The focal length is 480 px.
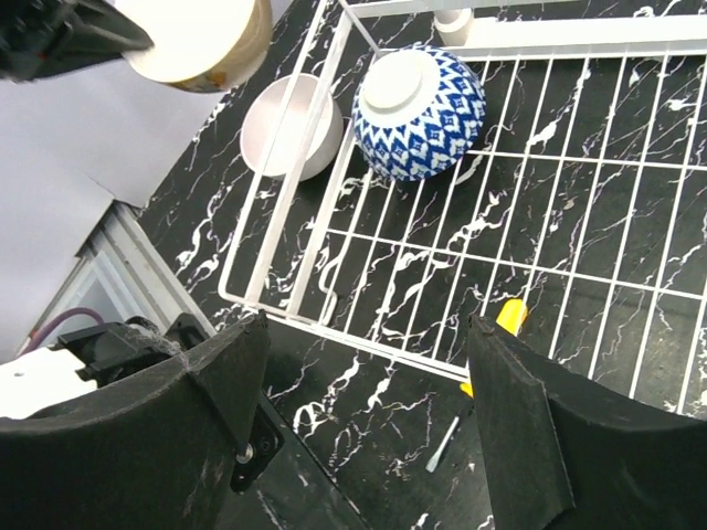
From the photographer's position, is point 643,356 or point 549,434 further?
point 643,356

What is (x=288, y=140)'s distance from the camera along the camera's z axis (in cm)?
50.8

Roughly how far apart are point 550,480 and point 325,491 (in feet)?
1.249

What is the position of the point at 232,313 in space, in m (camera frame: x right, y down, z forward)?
(-0.127, 0.051, 0.518)

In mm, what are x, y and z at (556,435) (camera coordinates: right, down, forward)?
(32, 27, 72)

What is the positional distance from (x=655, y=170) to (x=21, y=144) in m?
0.631

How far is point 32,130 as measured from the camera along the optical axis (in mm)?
552

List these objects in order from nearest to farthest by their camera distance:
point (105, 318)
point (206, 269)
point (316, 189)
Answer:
point (316, 189) < point (206, 269) < point (105, 318)

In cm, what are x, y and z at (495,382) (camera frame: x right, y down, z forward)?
(3.4, 2.8, 11.0)

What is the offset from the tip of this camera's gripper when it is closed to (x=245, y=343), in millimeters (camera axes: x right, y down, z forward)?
(-32, 2, -20)

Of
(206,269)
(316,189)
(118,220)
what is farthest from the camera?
(118,220)

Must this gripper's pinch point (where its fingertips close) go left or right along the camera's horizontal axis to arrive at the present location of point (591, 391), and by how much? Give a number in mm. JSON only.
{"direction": "right", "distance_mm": 38}

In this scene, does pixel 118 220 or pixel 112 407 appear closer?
pixel 112 407

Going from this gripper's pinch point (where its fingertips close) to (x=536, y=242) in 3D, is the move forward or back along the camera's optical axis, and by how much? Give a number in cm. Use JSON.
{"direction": "forward", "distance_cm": 22.7}

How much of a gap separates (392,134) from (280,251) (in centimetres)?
19.7

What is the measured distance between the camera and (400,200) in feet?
1.478

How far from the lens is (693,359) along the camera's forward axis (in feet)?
0.991

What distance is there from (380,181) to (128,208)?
0.389m

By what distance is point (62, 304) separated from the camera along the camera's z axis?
2.236 feet

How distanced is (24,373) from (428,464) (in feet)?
0.981

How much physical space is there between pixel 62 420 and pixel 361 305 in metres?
0.373

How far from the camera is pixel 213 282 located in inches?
21.42

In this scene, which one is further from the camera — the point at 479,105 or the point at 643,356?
the point at 479,105

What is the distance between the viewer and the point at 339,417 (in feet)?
1.389

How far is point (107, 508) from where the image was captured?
0.221 ft

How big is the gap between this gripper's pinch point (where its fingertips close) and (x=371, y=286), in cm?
29.3

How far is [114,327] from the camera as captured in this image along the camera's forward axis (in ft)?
1.368
